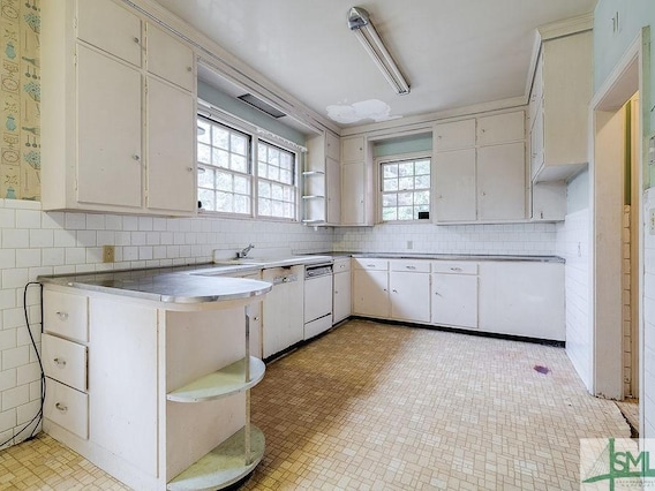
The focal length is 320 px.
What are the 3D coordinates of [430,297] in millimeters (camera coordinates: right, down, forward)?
(1311, 663, 4036)

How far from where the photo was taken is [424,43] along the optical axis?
2.79 m

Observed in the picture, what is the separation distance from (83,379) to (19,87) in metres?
1.76

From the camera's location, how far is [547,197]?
3538 millimetres

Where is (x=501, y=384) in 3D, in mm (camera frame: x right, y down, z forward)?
(1394, 1113, 2541)

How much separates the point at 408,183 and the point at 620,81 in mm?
3067

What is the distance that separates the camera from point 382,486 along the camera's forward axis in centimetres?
151

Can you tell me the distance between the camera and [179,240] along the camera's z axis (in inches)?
115

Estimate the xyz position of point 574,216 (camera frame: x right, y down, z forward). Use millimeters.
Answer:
(2333, -277, 2966)

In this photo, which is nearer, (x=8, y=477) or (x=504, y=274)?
(x=8, y=477)

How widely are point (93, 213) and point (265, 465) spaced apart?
1968 mm

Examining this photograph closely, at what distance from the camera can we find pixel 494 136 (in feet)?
13.1

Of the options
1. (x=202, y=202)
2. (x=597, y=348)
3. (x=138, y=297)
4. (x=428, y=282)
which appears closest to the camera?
(x=138, y=297)

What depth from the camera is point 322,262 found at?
383 centimetres

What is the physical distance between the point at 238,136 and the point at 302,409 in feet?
9.40

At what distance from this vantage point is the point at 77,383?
70.2 inches

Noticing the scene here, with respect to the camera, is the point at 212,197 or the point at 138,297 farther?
the point at 212,197

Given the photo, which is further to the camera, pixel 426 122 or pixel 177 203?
pixel 426 122

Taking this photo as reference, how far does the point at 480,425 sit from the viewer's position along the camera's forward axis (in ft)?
6.50

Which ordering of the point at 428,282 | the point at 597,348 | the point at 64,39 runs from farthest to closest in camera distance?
the point at 428,282
the point at 597,348
the point at 64,39

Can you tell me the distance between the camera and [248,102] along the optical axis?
143 inches

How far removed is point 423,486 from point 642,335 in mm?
1299

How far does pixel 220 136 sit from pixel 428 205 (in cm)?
300
